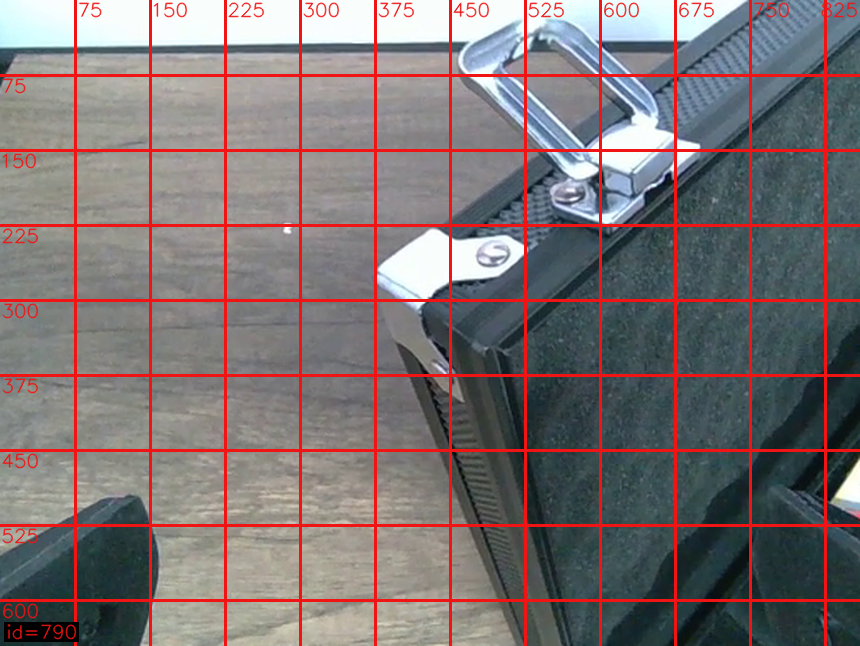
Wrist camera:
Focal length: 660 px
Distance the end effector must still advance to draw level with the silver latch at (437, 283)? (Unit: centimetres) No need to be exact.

3 centimeters.

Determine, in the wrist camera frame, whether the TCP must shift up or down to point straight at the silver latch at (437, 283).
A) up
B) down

A)

